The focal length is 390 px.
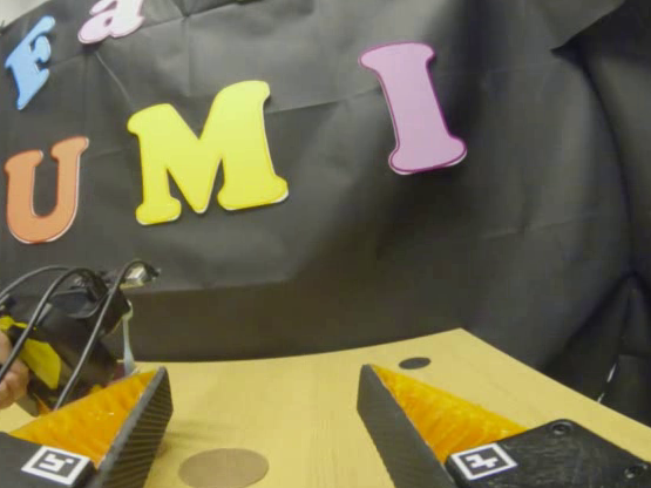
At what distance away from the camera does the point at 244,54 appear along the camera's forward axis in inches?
31.27

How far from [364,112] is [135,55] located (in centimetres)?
68.4

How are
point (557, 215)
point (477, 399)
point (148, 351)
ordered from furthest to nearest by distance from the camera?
point (148, 351), point (557, 215), point (477, 399)

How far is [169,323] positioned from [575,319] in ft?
2.822

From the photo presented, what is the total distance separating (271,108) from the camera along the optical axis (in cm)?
76.6

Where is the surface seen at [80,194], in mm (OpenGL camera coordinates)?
(-612, 130, -789)

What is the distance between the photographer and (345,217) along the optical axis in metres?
0.714

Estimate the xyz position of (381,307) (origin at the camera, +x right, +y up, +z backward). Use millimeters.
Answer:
(114, -144, -730)

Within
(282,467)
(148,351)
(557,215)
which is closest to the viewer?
(282,467)

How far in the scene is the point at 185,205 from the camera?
764mm

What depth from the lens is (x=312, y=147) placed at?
29.15 inches

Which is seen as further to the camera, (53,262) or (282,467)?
(53,262)

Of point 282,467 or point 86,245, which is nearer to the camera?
point 282,467

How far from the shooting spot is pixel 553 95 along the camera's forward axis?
627 mm

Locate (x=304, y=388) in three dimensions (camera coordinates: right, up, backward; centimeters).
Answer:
(-2.6, -26.6, -56.3)

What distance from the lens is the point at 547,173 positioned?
644 mm

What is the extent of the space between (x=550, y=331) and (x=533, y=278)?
0.140 meters

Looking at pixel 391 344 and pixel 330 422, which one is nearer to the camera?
pixel 330 422

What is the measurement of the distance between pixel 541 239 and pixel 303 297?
494 millimetres

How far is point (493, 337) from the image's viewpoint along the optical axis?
2.288ft

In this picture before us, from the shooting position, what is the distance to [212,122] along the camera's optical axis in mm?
782

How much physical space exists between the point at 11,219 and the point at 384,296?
102.4 cm

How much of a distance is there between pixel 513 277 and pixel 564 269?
11.9 cm
